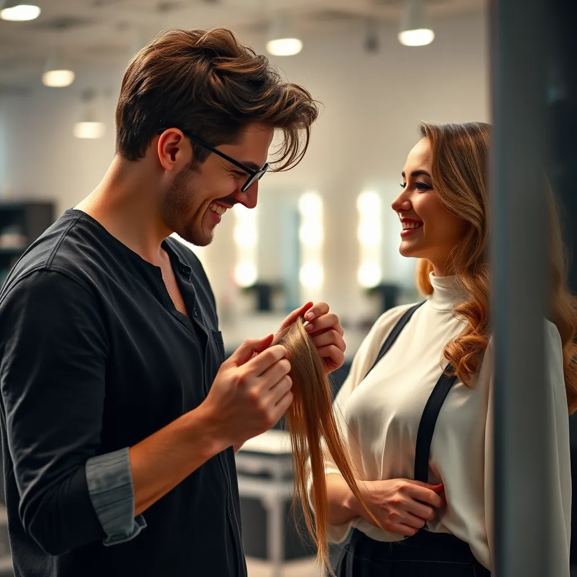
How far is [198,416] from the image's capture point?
1071mm

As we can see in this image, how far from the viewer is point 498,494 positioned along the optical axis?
67 centimetres

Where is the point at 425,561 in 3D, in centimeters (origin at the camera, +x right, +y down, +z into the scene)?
(27, 54, 144)

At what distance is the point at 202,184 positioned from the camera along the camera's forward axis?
1.28 metres

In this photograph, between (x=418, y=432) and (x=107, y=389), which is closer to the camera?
(x=107, y=389)

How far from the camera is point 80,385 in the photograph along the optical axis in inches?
40.9

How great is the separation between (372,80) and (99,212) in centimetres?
496

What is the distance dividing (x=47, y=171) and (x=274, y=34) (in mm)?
3846

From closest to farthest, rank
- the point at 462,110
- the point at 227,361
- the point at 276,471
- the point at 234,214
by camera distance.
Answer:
the point at 227,361 < the point at 276,471 < the point at 462,110 < the point at 234,214

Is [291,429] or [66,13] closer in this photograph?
[291,429]

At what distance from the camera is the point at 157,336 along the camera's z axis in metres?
1.21

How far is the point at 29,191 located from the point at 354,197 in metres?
3.90

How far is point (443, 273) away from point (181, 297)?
583mm

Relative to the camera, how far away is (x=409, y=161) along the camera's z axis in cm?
159

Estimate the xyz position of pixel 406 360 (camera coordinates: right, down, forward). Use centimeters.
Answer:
(26, 16, 157)

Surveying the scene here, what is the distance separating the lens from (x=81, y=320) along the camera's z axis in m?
1.07

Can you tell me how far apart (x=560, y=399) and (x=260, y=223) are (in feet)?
17.9

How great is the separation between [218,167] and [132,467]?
541 millimetres

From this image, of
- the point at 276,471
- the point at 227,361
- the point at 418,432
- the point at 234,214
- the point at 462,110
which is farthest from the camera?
the point at 234,214

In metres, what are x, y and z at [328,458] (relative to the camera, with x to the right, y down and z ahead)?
(0.09, 0.37, 1.60)

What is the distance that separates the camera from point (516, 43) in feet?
2.14

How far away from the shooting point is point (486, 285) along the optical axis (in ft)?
4.99

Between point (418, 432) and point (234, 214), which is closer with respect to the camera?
point (418, 432)
